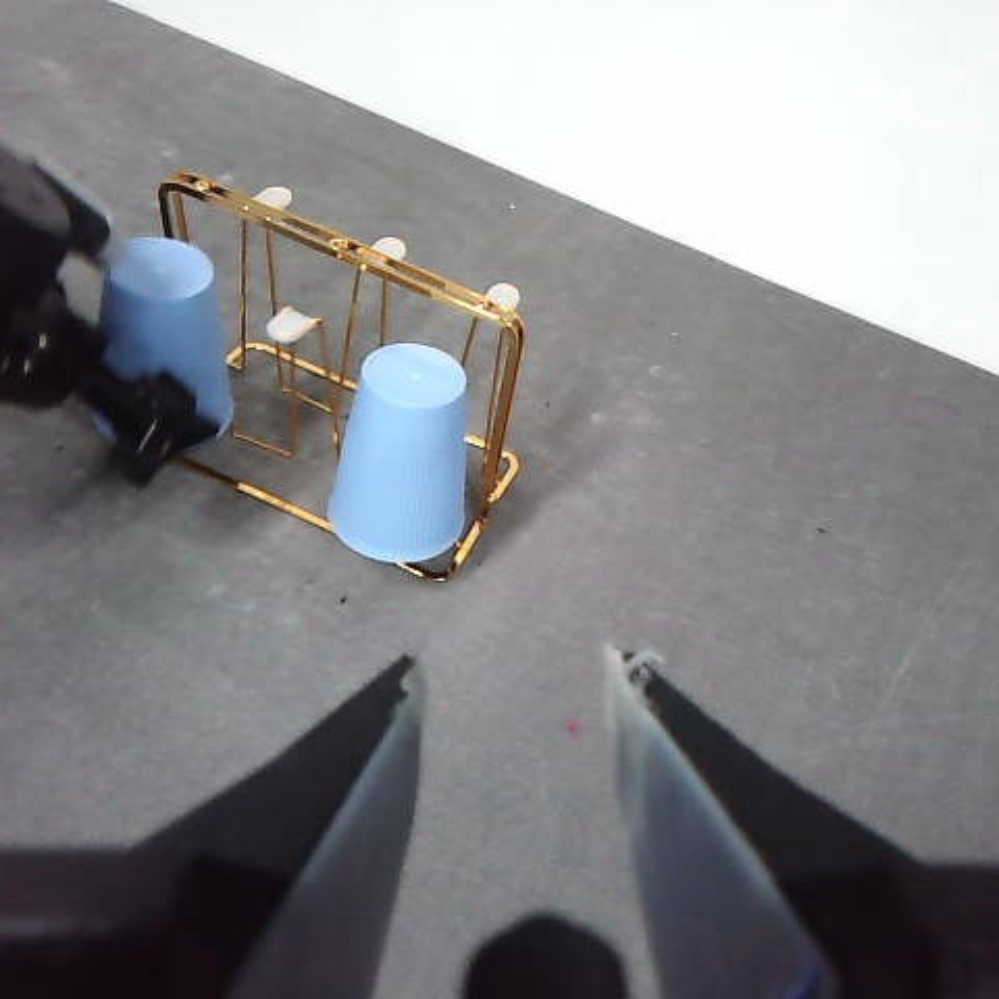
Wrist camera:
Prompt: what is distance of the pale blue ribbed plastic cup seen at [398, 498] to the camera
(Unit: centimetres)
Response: 51.4

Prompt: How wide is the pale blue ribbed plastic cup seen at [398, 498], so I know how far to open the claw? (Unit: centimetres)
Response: 6.7

